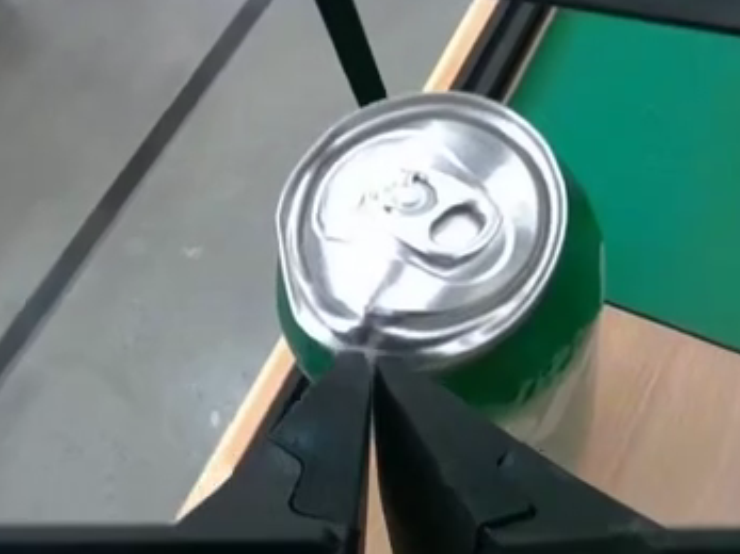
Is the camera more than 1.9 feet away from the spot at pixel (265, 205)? yes
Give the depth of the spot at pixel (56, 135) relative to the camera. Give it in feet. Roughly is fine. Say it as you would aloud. six feet
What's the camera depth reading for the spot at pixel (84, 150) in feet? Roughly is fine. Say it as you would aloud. five feet
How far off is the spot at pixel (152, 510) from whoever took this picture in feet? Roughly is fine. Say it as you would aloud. four feet
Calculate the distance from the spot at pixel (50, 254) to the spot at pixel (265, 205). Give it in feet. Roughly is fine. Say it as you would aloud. two feet
